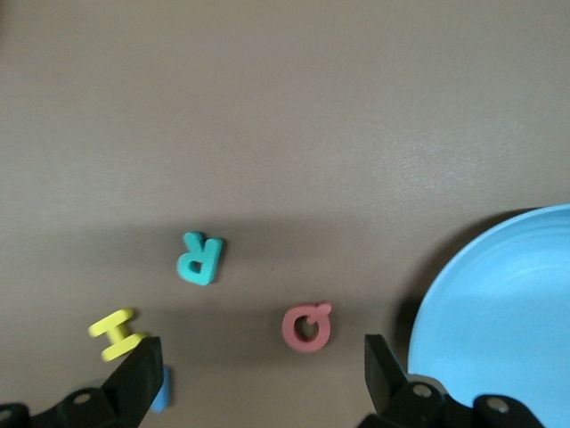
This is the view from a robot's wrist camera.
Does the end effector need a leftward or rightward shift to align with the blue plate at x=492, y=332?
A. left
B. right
B

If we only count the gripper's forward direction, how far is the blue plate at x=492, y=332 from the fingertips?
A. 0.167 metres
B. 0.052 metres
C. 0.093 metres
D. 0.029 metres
B

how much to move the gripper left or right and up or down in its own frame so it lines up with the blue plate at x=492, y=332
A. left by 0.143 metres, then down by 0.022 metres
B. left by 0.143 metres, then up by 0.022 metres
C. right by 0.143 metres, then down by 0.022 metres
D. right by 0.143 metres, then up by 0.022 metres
C

